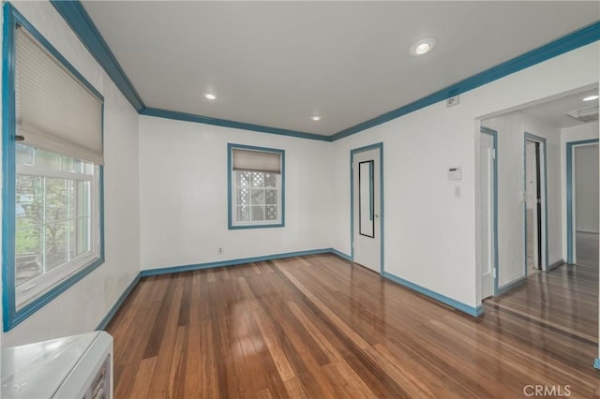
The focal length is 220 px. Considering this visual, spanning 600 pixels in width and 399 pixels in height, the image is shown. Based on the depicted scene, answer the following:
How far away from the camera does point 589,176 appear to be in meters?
6.29

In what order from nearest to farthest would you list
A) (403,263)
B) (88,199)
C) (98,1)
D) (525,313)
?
(98,1) → (88,199) → (525,313) → (403,263)

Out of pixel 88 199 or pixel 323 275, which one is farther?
pixel 323 275

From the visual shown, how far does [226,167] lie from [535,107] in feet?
15.4

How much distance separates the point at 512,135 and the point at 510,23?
6.63ft

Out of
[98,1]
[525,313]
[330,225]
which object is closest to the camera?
[98,1]

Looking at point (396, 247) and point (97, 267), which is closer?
point (97, 267)

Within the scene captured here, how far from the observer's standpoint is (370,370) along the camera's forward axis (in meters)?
1.62

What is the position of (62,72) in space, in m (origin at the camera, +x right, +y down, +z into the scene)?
(-1.69, -0.90, 1.54)

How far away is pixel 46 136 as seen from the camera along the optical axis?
54.2 inches

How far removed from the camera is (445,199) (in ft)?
8.81

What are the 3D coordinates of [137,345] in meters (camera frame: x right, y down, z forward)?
(-1.41, 1.26, 1.88)

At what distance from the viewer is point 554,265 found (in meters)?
3.86

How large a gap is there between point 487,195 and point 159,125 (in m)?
4.81

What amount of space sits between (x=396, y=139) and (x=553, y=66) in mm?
1648

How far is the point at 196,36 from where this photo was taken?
181 cm

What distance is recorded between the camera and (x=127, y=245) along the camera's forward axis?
2.83 metres

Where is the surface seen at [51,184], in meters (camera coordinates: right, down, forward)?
(-1.84, -0.11, 1.60)

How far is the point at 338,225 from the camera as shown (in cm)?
479

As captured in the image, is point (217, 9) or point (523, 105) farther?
point (523, 105)

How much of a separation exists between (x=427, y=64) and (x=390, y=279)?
288cm

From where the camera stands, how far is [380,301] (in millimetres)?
2703

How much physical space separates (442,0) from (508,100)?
1349 millimetres
